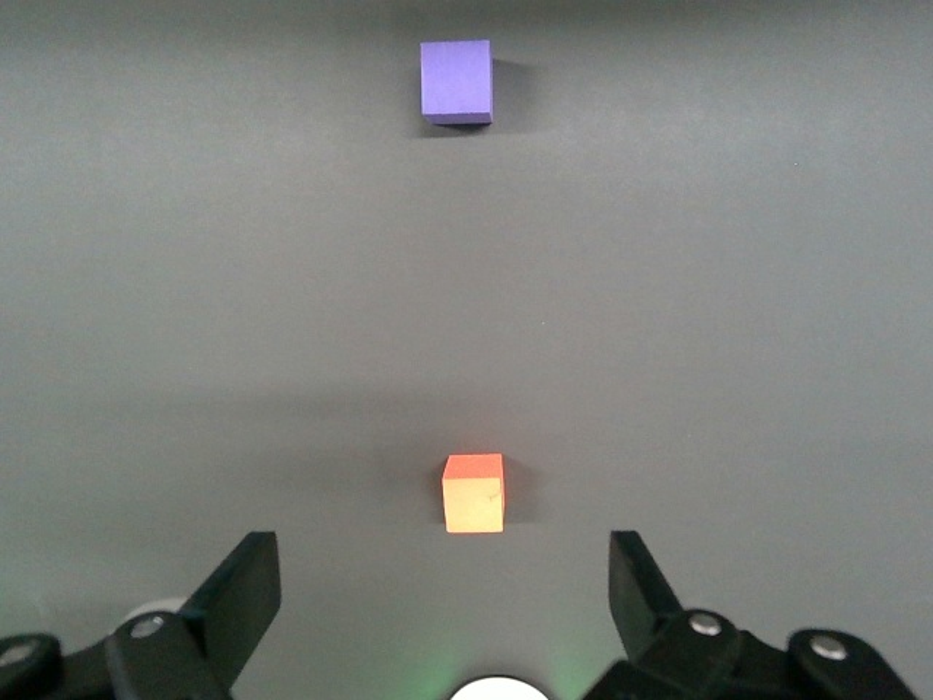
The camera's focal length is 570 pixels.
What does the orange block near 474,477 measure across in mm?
~63mm

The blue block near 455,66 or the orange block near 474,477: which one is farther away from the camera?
The orange block

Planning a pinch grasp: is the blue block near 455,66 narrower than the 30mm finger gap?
No

